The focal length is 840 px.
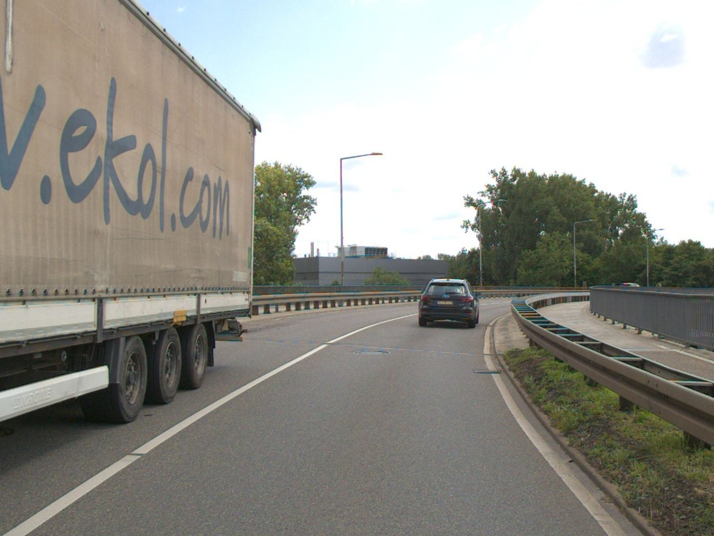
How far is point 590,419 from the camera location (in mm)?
8148

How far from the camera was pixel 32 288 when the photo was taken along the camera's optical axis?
6.08 m

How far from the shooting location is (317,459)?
7286mm

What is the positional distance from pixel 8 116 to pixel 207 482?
9.63ft

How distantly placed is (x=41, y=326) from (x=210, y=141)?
544 centimetres

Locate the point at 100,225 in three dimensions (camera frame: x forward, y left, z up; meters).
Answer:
(7.41, 2.24, 0.36)

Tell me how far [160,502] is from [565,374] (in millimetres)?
6663

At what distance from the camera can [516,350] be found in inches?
627

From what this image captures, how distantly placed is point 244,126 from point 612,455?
8.61 metres

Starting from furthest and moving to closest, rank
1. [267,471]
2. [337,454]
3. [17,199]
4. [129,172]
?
[129,172] → [337,454] → [267,471] → [17,199]

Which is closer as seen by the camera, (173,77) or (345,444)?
(345,444)

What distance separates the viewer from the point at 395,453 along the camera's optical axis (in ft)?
24.9

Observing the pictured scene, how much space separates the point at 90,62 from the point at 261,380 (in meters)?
6.55

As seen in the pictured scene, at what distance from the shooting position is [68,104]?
677cm

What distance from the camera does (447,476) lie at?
267 inches

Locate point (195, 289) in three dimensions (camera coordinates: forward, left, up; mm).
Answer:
(10435, 2002, -259)

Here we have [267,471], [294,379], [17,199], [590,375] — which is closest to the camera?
[17,199]

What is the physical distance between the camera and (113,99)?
7757 millimetres

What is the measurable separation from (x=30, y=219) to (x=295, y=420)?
13.5ft

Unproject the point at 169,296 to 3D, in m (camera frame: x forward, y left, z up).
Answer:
(9.43, 2.09, -0.30)

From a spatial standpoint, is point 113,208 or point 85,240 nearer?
point 85,240

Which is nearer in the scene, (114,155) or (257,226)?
(114,155)

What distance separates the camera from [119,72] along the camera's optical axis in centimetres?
792
